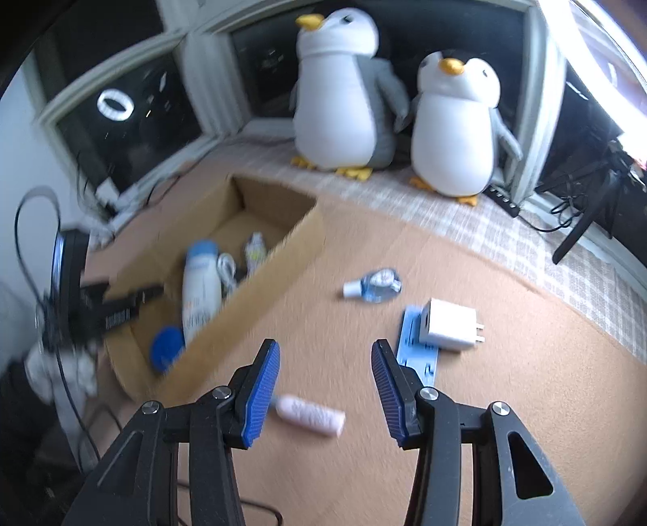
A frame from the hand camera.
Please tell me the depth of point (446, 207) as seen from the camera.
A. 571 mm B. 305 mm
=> B
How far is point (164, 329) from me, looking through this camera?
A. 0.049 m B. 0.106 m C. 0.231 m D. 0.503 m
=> C
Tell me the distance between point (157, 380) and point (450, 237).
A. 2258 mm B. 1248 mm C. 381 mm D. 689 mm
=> C
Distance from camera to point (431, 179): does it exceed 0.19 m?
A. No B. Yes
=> B
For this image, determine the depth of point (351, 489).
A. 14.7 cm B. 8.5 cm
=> A
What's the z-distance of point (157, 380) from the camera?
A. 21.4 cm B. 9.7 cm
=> A
